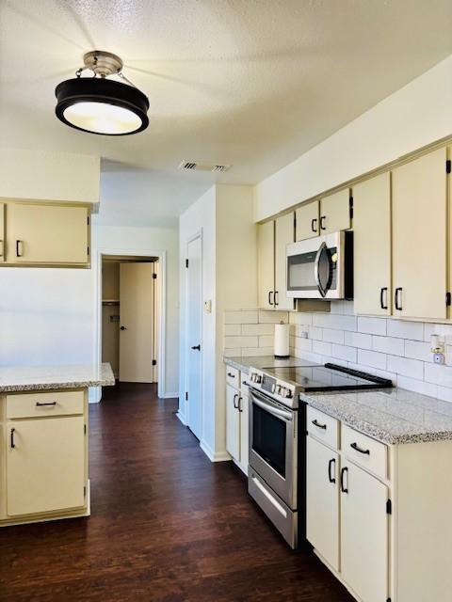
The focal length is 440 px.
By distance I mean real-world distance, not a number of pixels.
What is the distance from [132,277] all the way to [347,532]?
6.21 meters

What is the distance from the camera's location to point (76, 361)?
5.79 m

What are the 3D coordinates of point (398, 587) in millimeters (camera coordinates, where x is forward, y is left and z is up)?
(1761, -687, -1139)

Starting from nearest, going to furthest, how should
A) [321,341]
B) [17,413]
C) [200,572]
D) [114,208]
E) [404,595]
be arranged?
1. [404,595]
2. [200,572]
3. [17,413]
4. [321,341]
5. [114,208]

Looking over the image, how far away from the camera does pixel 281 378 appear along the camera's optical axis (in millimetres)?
2760

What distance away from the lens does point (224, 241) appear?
3.99 metres

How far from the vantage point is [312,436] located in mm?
2420

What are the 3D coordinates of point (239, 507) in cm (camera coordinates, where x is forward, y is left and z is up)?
(308, -9, -143)

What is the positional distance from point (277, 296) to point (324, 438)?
63.0 inches

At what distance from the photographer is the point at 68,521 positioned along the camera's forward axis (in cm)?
291

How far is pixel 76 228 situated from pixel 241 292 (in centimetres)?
155

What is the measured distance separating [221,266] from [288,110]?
1734 millimetres

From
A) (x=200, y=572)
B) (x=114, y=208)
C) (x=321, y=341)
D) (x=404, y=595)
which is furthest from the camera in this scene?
(x=114, y=208)

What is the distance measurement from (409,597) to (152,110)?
261cm

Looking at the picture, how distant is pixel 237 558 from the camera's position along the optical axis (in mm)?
2469

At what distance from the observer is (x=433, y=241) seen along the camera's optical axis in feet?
6.63

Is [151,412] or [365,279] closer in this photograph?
[365,279]

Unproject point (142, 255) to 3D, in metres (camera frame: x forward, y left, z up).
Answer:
(6.34, 1.19, 0.65)

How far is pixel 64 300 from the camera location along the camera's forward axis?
5.75m

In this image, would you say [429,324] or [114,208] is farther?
[114,208]

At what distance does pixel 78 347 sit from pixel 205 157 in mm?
3517

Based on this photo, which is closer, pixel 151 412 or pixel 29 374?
pixel 29 374

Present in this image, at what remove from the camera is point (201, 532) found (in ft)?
9.01
